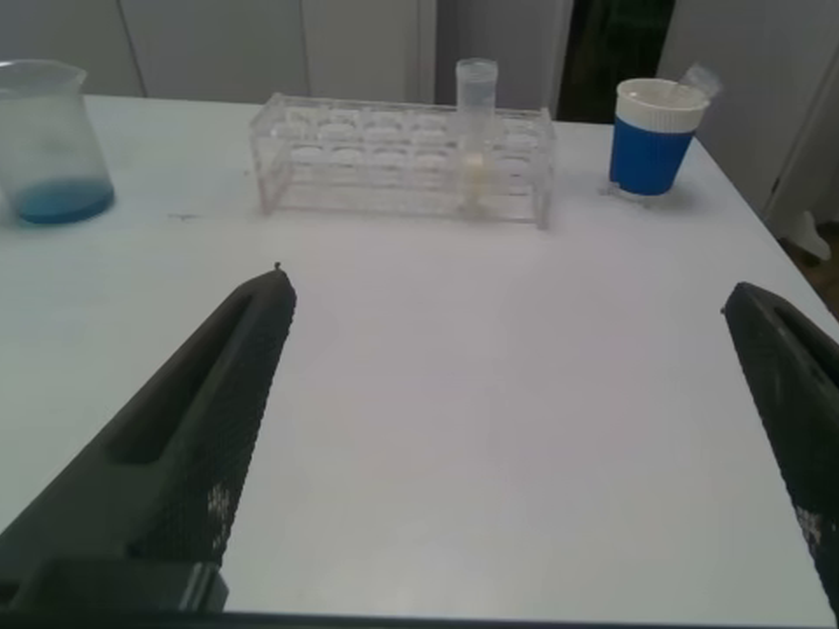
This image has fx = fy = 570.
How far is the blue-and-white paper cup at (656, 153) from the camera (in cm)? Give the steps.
Real size ≈ 10.0 cm
Edges: (653, 194), (664, 81)
Size in pixels = √((664 − 653)² + (194 − 81)²) = 114 px
Depth = focal length × real size ÷ size in pixels = 570 × 10.0 ÷ 114 = 50.0 cm
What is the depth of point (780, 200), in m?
1.58
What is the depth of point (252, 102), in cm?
135.4
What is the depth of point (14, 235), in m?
0.43
